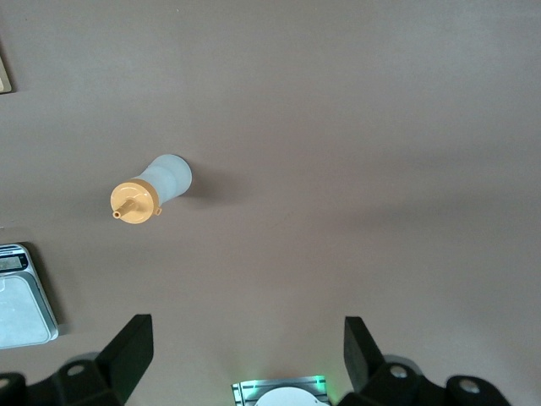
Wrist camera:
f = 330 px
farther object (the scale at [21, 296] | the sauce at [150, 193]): scale
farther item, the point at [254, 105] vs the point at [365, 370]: point at [254, 105]
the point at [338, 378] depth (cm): 67.4
